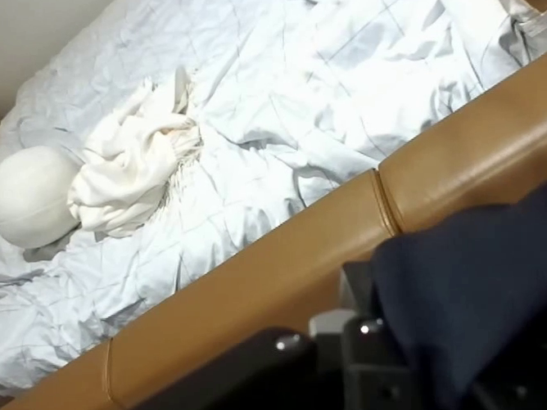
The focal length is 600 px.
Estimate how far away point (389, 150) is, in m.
1.155
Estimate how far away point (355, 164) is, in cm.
119.2
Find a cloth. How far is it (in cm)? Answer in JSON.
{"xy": [143, 139], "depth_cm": 159.8}
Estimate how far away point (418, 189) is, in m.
0.843
